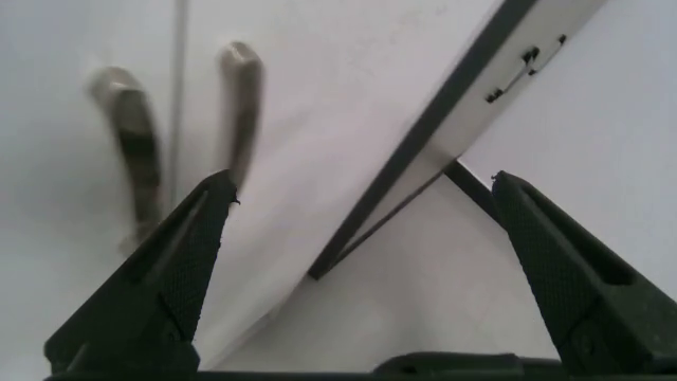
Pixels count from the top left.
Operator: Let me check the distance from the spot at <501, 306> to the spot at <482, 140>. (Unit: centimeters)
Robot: About 50.9 centimeters apart.
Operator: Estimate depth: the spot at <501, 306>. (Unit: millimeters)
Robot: Roughly 993 millimeters.
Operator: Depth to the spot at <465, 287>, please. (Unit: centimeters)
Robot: I'd estimate 97.3 centimeters.
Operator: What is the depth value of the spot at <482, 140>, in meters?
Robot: The spot at <482, 140> sits about 1.095 meters away.
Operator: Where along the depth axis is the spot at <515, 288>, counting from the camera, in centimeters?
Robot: Looks like 105.9 centimeters.
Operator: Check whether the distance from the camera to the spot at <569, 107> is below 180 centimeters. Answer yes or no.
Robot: yes
